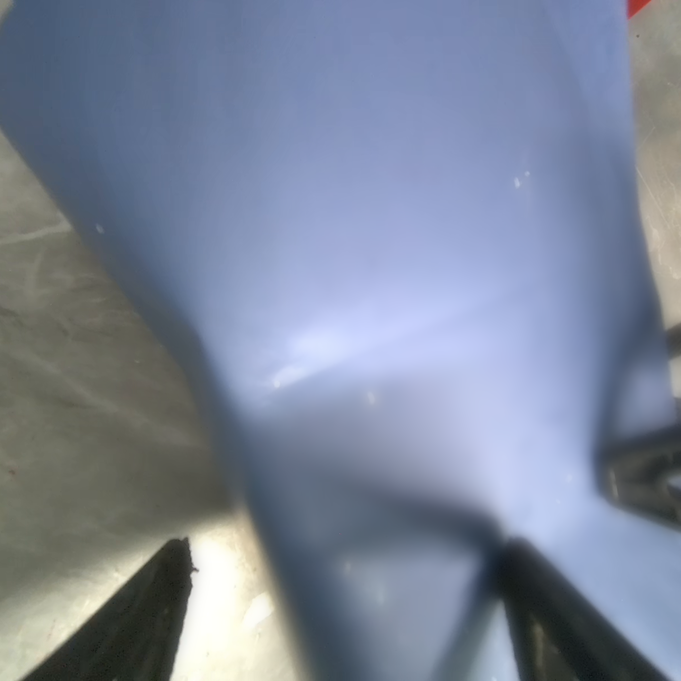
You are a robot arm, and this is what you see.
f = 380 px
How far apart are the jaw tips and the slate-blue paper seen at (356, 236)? The gap between the jaw tips and the slate-blue paper seen at (356, 236) is about 7.3 cm.
